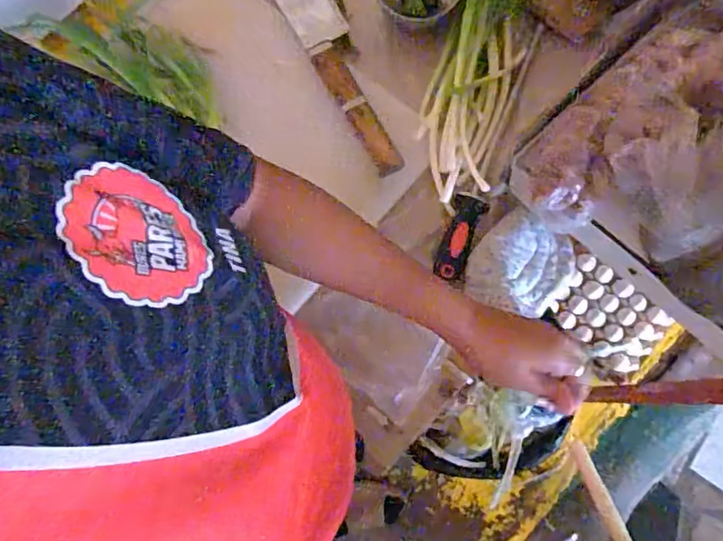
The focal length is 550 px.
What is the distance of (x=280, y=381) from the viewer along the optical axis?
0.331 m

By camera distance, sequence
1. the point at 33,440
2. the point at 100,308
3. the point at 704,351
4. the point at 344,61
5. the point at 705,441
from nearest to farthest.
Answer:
the point at 33,440 → the point at 100,308 → the point at 704,351 → the point at 344,61 → the point at 705,441

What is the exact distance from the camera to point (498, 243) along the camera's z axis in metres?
0.640

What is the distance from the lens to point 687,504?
1350 mm

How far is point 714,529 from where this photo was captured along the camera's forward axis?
1447mm

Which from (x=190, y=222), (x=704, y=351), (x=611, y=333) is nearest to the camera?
(x=190, y=222)

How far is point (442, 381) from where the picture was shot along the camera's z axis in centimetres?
63.0

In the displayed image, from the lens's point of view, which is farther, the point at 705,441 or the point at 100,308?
the point at 705,441

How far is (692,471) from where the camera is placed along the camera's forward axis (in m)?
1.352

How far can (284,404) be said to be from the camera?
1.091 ft

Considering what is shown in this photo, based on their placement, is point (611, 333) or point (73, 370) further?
point (611, 333)

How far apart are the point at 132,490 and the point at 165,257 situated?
0.353ft

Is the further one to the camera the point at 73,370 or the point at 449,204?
the point at 449,204

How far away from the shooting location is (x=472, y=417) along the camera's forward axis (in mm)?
943

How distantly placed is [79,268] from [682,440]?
4.943 feet

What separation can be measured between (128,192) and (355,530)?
1250 millimetres

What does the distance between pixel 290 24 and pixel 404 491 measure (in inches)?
43.92

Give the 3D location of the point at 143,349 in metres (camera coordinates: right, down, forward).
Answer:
(-0.100, 0.036, 0.252)

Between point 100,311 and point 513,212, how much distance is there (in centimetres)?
50.7

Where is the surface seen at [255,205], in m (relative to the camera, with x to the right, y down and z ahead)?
(-0.088, -0.054, 0.452)

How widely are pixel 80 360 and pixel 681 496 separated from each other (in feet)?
5.076

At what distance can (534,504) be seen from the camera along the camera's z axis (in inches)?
51.51

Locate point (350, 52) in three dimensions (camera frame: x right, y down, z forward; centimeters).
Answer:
(-1.4, -28.6, 71.5)
